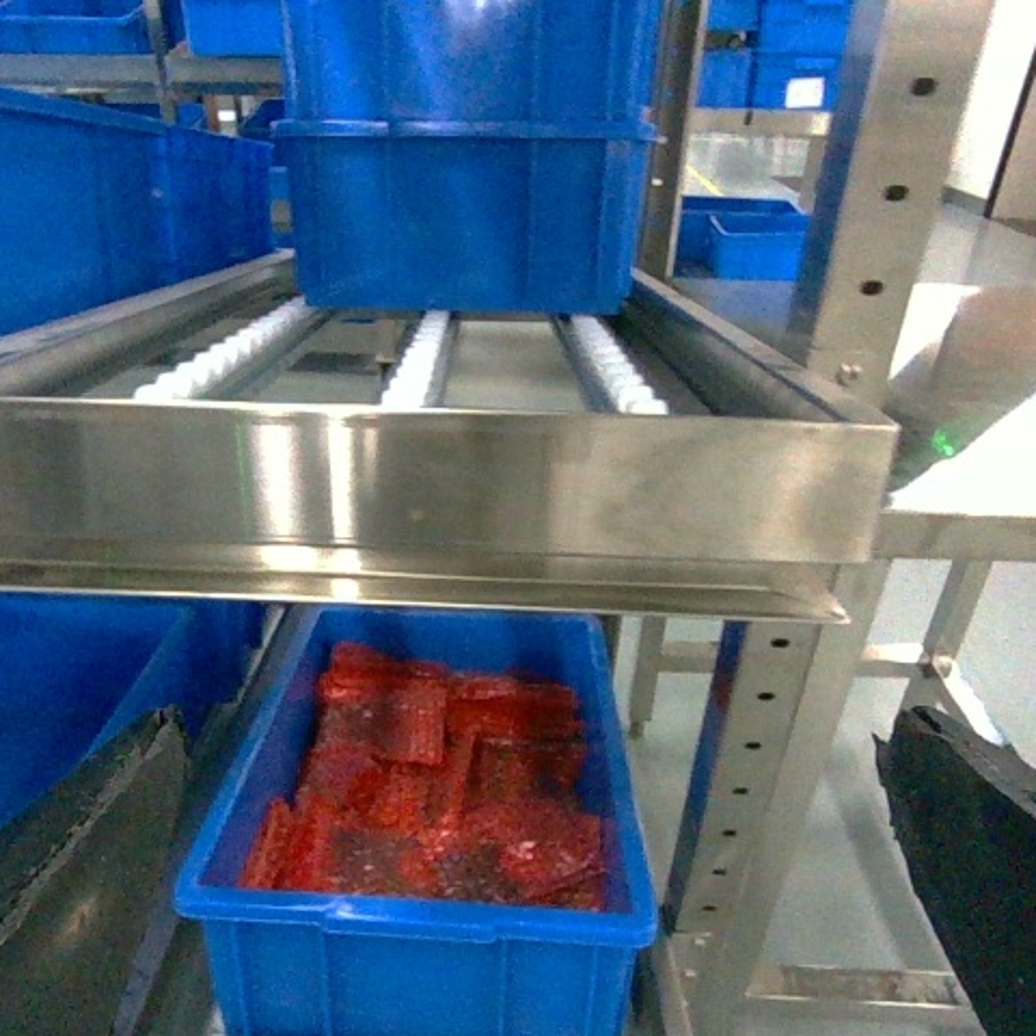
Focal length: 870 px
If this photo were rotated 180 degrees, would the large blue plastic bin @ (355,965) end up left of centre?
a. yes
b. no
b
If you were moving the large blue plastic bin @ (355,965) instead, would you move it left or right, as the camera sees it, to put it dead centre?
a. right
b. left
a
